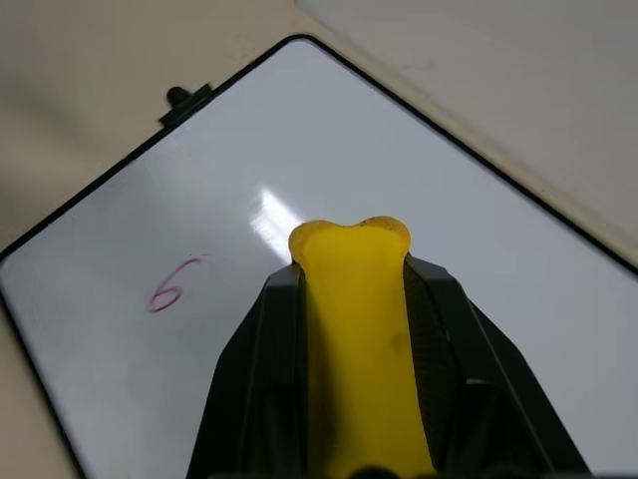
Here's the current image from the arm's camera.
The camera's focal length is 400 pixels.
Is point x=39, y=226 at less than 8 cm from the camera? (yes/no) no
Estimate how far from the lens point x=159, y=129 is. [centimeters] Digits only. 18
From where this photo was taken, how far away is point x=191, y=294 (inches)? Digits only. 6
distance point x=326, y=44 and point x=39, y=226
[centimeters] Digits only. 16
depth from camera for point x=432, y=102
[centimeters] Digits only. 18
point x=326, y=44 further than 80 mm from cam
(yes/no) yes
